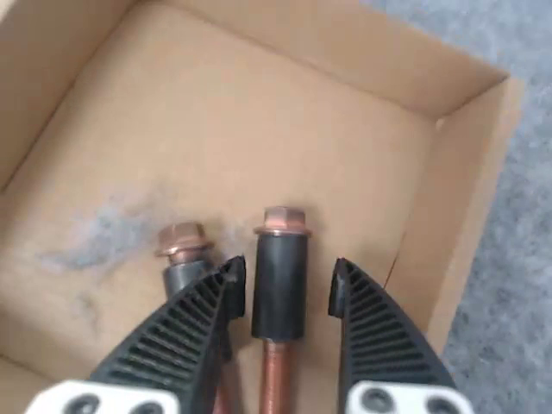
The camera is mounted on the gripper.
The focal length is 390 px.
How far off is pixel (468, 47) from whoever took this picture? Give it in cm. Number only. 17.7
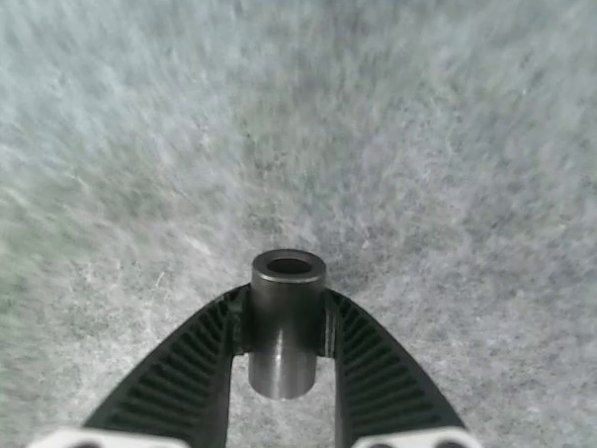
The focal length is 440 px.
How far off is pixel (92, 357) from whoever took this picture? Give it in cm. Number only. 14.8
